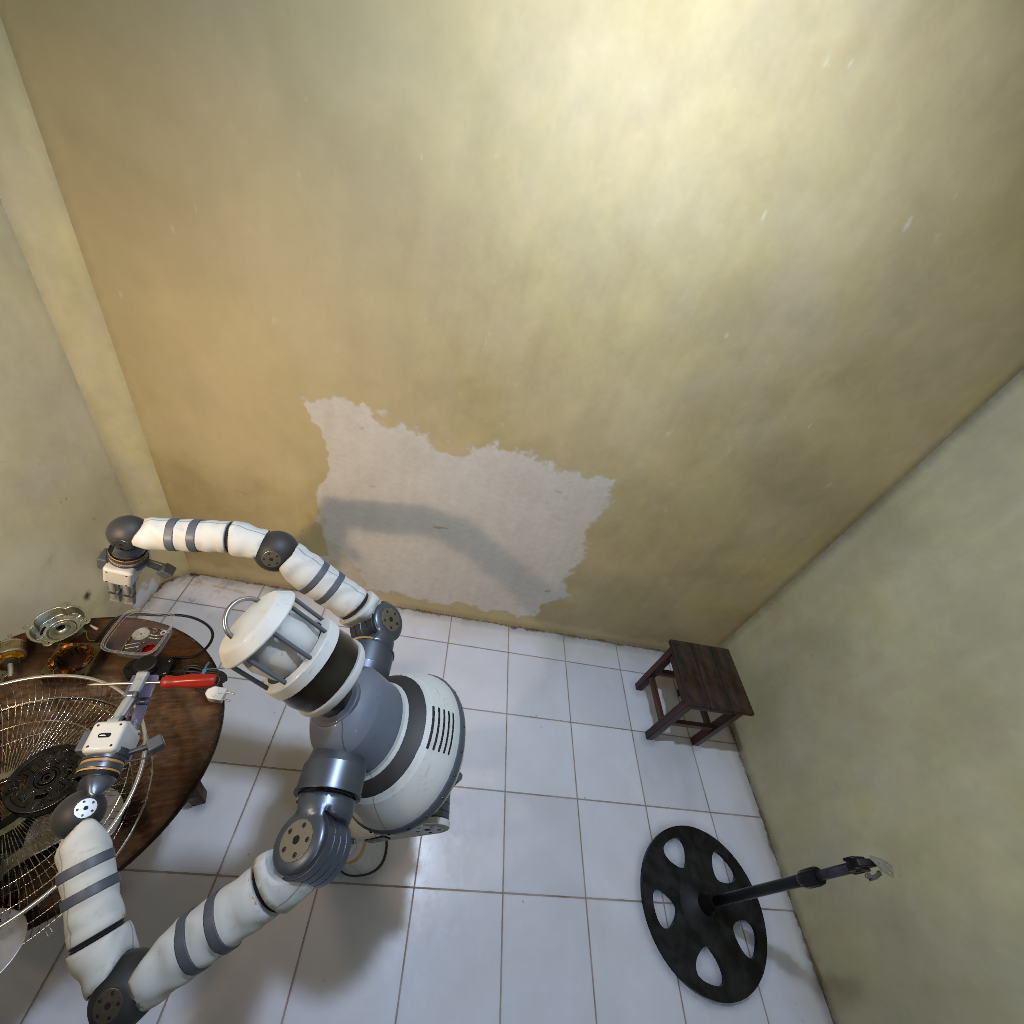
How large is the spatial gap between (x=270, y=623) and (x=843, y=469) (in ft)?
6.044

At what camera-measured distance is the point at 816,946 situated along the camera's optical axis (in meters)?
1.553

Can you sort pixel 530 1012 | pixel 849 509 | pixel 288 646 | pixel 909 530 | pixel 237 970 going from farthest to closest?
pixel 849 509 → pixel 909 530 → pixel 530 1012 → pixel 237 970 → pixel 288 646

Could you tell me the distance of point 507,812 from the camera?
1645mm

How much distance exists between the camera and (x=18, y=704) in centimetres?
95.2

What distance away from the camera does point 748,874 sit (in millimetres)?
1707

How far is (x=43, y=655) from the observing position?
1102 mm

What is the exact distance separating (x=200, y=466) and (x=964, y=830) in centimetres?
268.3

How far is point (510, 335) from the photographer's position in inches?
49.97

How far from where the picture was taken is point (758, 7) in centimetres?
84.5

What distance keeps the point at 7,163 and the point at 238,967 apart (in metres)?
2.099

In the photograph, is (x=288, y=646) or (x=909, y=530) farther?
(x=909, y=530)

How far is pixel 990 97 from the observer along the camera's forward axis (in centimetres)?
92.4

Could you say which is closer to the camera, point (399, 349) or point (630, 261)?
point (630, 261)

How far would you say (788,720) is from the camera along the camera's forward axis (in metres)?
1.851

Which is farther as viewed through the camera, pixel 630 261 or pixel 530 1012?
pixel 530 1012

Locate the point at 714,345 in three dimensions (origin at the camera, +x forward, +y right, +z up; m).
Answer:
(1.281, 0.598, 0.492)

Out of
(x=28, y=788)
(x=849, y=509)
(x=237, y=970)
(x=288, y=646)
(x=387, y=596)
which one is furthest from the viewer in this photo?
(x=387, y=596)

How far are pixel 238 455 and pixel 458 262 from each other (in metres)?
1.048

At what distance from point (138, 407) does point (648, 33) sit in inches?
68.19

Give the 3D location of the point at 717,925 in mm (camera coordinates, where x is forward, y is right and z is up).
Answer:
(1538, 729, -1467)

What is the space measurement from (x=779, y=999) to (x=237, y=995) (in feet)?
5.572

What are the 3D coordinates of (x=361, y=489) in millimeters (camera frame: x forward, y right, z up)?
(1662, -577, 86)
